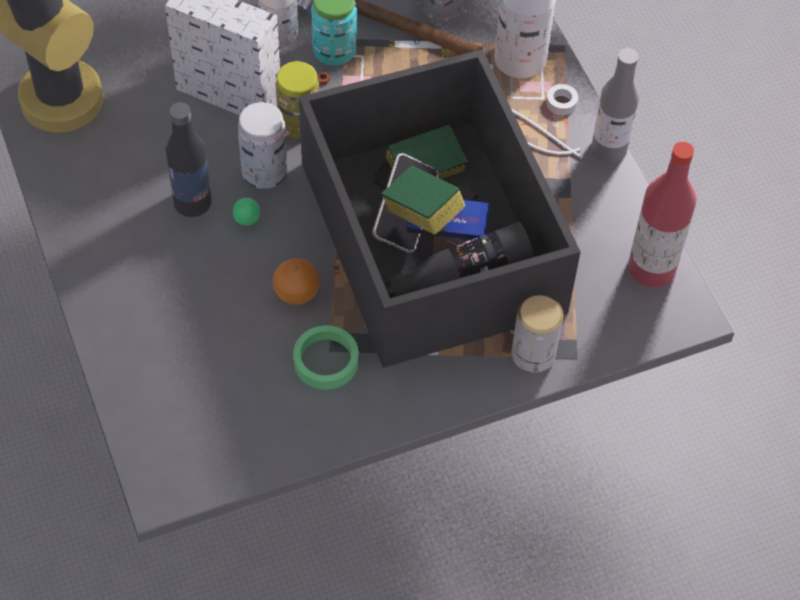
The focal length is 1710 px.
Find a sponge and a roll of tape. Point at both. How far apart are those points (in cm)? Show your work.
Sponge: pixel (423, 199), depth: about 252.7 cm
Roll of tape: pixel (326, 335), depth: about 257.3 cm
Offset in the image plane: about 24.8 cm
Depth offset = 257.3 - 252.7 = 4.6 cm
Total distance = sqrt(offset in the image plane^2 + depth offset^2) = sqrt(24.8^2 + 4.6^2) = 25.2 cm
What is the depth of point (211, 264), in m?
2.65
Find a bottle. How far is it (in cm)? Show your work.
Pixel: (467, 260)
Opposite edges: (385, 287), (528, 239)
Apparent size = sqrt((528 - 385)^2 + (287 - 239)^2) = 151 px
True size: about 22.4 cm
Depth = focal length * true size / apparent size = 1710 * 22.4 / 151 = 253.7 cm
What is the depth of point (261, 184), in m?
2.71
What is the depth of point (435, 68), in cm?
265.0
